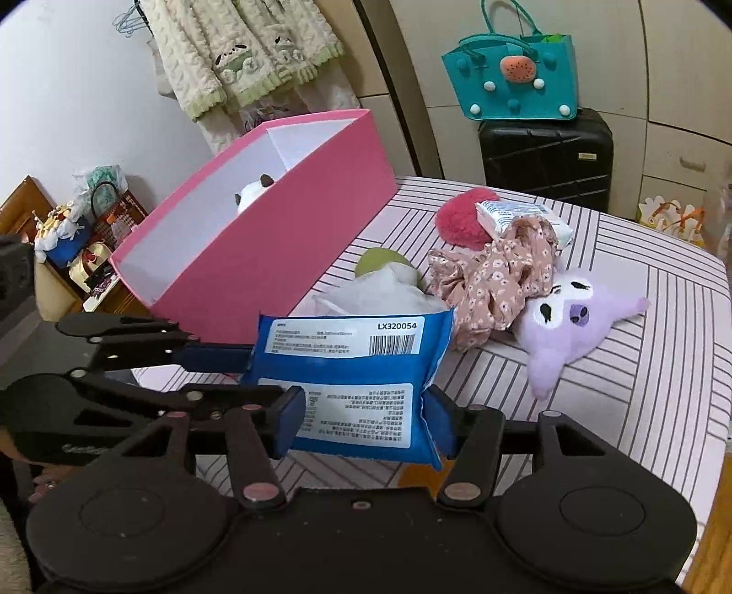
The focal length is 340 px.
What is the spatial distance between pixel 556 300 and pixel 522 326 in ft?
0.092

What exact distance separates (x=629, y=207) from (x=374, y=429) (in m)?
1.168

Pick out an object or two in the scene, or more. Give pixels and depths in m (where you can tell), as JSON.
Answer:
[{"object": "white tissue pack", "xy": [503, 211], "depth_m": 0.241}, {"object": "purple plush", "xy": [567, 329], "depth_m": 0.180}, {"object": "floral cloth", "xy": [499, 279], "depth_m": 0.183}, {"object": "table", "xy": [641, 366], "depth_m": 0.173}, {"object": "white mesh sponge", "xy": [380, 293]}, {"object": "pink pom", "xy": [460, 222], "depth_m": 0.274}]

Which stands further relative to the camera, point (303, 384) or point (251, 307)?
point (251, 307)

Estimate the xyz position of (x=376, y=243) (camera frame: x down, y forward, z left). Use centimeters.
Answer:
(-7.4, 33.6, -1.7)

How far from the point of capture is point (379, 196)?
0.361 metres

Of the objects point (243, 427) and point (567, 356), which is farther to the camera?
point (567, 356)

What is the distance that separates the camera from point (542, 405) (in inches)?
7.43

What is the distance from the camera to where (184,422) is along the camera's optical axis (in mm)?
85

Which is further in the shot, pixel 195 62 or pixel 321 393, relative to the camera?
pixel 195 62

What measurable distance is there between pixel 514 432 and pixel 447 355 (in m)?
0.152

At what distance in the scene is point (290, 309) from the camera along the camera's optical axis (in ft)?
1.044

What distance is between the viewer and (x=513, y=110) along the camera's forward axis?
64.0cm

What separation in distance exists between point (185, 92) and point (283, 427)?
38.82 inches

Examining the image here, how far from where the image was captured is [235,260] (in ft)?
0.834

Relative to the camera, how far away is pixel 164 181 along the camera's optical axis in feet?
4.106

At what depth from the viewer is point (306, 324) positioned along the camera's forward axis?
189mm

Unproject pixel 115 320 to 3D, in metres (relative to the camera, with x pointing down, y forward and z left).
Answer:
(0.002, 0.179, 0.157)
